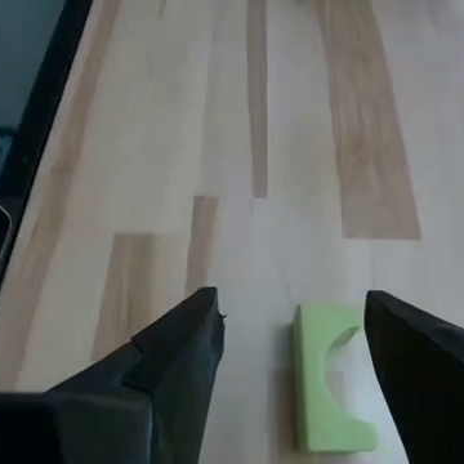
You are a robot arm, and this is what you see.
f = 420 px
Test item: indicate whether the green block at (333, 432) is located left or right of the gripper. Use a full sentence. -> Aligning the TCP with the green block at (333, 432) requires a shift to the right.
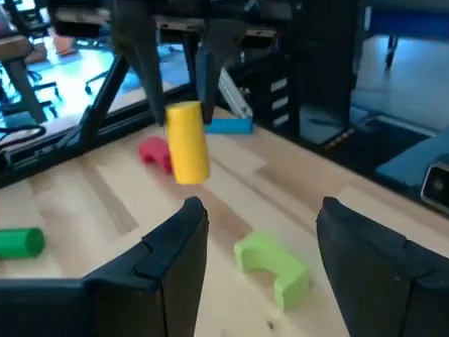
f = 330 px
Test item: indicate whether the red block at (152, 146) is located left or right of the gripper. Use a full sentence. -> Aligning the TCP with the red block at (152, 146) requires a shift to the left.
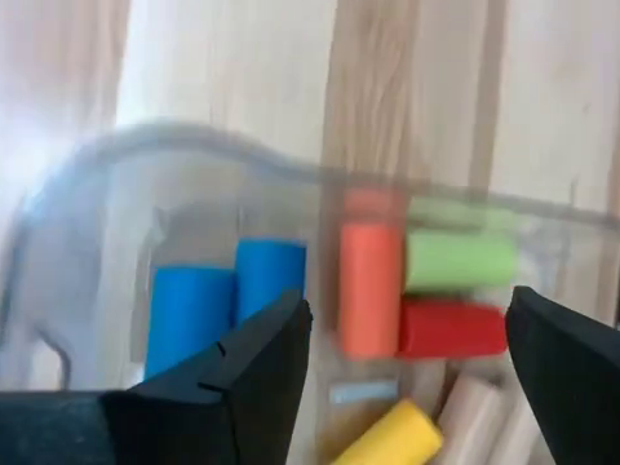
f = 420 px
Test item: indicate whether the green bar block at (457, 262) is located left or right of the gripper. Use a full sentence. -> Aligning the TCP with the green bar block at (457, 262) requires a shift to the right.
